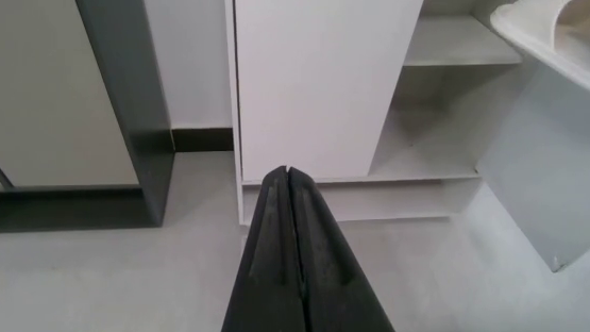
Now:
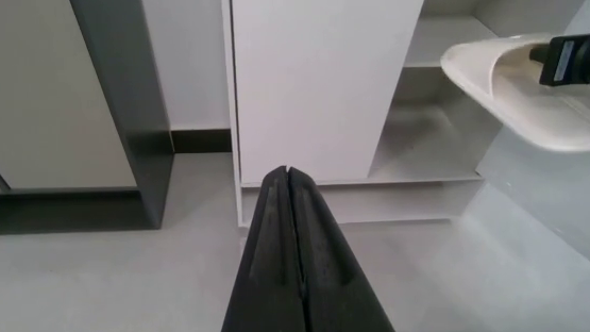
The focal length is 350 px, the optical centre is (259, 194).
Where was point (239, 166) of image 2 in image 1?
[241, 164]
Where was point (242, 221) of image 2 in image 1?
[243, 219]
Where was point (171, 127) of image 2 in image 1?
[172, 125]
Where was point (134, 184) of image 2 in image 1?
[136, 182]
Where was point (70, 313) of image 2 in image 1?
[73, 310]
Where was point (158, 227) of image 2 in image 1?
[160, 225]
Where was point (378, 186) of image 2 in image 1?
[378, 185]
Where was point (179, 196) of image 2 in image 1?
[180, 194]
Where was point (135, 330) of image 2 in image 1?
[137, 327]
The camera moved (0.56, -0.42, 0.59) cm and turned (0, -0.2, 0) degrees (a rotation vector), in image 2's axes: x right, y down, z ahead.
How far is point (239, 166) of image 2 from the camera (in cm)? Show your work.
Same point in image 1: (241, 164)
Lens distortion: small
With the camera's turn undone = (241, 164) rotated by (0, 0.2, 0) degrees = (242, 164)
Parallax in x = 242 − 239 = 3 px, too small to triangulate
Depth by eye ≈ 69.9 cm
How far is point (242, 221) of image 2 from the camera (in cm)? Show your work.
Same point in image 1: (243, 219)
Lens distortion: small
With the camera's turn undone = (243, 219) rotated by (0, 0.2, 0) degrees = (244, 219)
Parallax in x = 244 − 242 = 2 px, too small to triangulate
Depth by eye ≈ 82.9 cm
